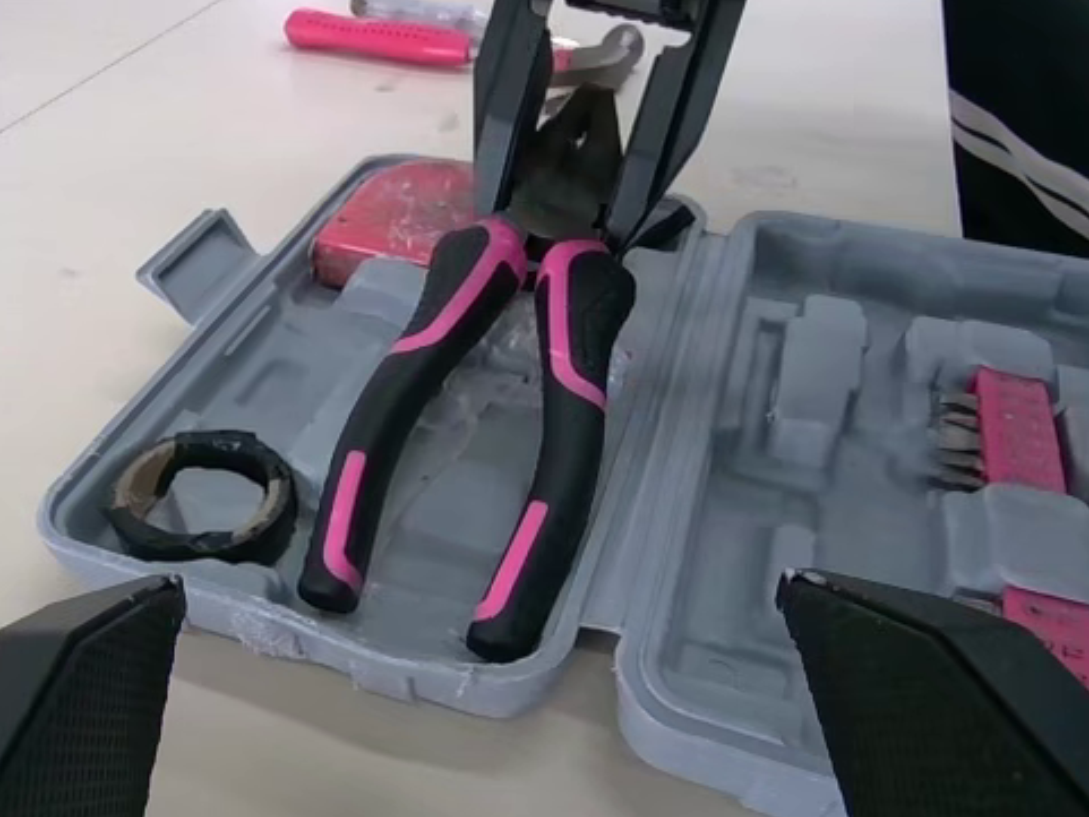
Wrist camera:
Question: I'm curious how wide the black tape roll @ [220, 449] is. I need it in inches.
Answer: 1.6

